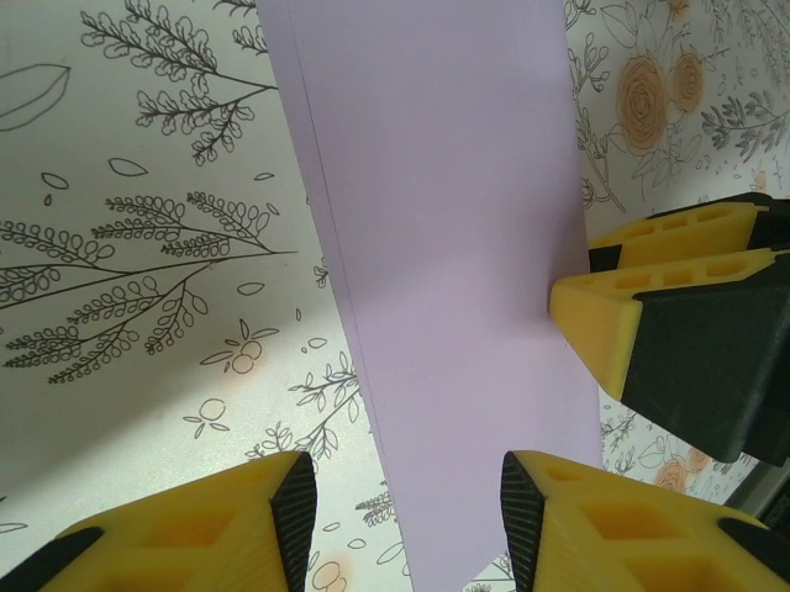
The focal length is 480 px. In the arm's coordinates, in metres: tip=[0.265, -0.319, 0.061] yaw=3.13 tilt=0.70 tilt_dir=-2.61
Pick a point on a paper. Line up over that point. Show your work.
Paper: pixel (428, 110)
Going straight down, the gripper lands at: (308, 409)
Error right in the image ≈ 0.038 m
Error up in the image ≈ 0.083 m
Image right, in the arm's axes = (cos(yaw), sin(yaw)) = (cos(3.13), sin(3.13)) = (-1.000, 0.012)
Image up, in the arm's axes = (-sin(yaw), cos(yaw)) = (-0.012, -1.000)
Move = error right × image right + error up × image up = 0.038 × (-1.000, 0.012) + 0.083 × (-0.012, -1.000) = (-0.039, -0.083) m
Goal = tip + move = (0.265, -0.319) + (-0.039, -0.083) = (0.226, -0.402) m
Length of the move = √((-0.039)² + (-0.083)²) = 0.092 m
Lined up already (within 0.02 m)? 0.092 ≥ 0.02, so no
